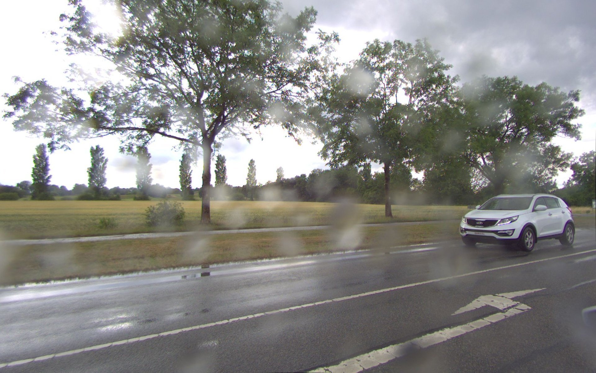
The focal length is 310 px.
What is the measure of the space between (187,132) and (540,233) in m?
17.5

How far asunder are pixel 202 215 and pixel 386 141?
11378 mm

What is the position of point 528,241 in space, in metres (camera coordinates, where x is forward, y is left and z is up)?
(8.94, -6.67, -1.48)

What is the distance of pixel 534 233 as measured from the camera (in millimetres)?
9041

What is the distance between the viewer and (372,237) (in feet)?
38.8

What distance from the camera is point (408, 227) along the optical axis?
49.5 ft

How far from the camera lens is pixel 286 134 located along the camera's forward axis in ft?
50.4

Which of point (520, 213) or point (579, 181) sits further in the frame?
point (579, 181)

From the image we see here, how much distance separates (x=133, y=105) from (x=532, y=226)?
15738 millimetres

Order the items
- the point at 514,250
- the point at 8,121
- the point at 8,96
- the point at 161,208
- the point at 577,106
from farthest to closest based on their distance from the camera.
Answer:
the point at 577,106, the point at 161,208, the point at 8,121, the point at 8,96, the point at 514,250

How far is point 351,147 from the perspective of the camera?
64.1 feet

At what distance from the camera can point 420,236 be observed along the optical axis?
11151 mm

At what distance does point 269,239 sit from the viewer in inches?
423

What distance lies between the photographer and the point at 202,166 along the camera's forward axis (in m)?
16.5

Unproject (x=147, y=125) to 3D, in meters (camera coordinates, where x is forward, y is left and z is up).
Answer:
(14.43, 7.22, 2.87)

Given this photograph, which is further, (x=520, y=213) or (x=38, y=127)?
(x=38, y=127)

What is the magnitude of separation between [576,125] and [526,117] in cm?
394

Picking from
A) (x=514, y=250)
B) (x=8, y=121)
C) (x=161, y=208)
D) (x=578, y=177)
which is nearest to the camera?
(x=514, y=250)

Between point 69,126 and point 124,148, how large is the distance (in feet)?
11.7

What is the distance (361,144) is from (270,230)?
877 centimetres

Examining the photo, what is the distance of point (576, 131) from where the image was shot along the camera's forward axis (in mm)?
25259

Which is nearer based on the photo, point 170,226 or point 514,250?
point 514,250

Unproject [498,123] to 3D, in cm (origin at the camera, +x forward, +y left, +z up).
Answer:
(2854, -1853, 586)
